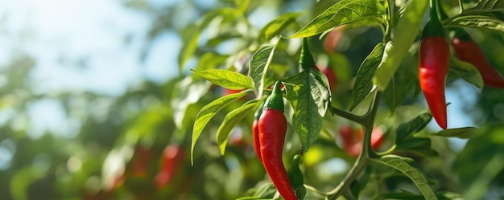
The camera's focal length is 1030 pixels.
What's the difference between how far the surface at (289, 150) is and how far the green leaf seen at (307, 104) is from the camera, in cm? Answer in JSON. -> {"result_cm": 24.4}
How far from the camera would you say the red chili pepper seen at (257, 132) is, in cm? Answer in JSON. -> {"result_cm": 75.4}
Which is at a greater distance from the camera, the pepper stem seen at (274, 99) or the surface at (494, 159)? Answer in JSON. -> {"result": "pepper stem seen at (274, 99)"}
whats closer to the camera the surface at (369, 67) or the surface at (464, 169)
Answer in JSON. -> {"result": "surface at (464, 169)"}
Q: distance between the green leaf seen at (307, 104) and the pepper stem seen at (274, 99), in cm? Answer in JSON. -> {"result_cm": 3.7}
